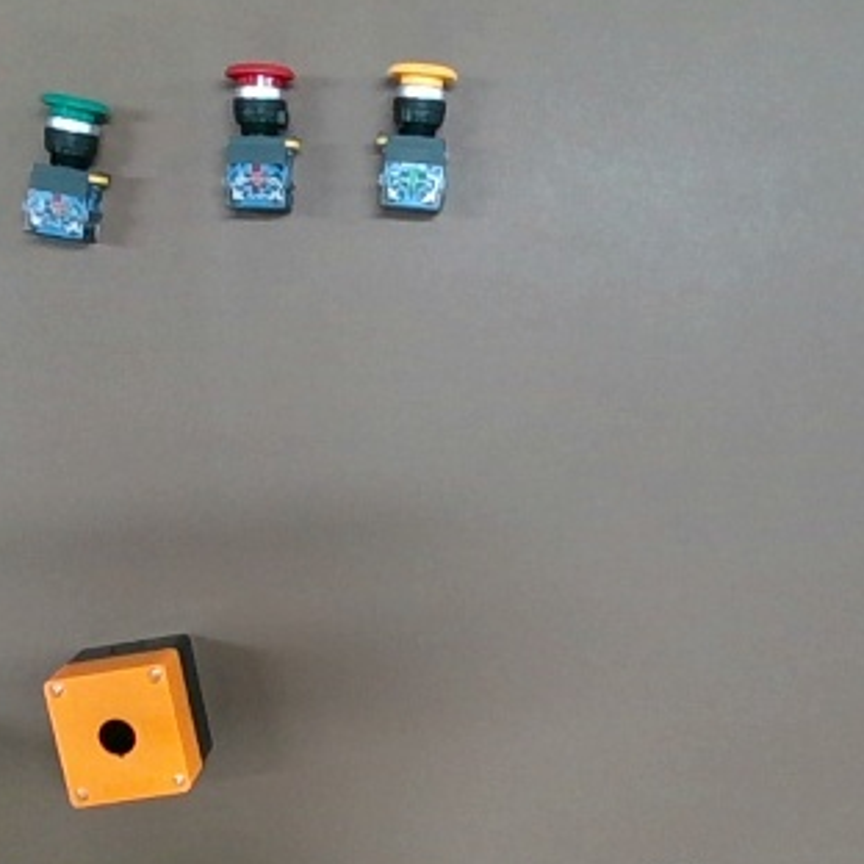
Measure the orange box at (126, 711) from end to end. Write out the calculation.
Physical span ≈ 9.0 cm
Edge pixels: (114, 647), (143, 799)
Apparent span = sqrt((143 - 114)^2 + (799 - 647)^2) = 155 px
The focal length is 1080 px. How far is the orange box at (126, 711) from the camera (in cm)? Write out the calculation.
Depth = focal length * physical span / apparent span = 1080 * 9.0 / 155 = 62.7 cm
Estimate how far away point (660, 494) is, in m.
0.640
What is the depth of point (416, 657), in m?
0.663
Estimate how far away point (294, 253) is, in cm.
62.6
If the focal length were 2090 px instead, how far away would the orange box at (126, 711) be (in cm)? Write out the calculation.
Depth = focal length * physical span / apparent span = 2090 * 9.0 / 155 = 121.4 cm
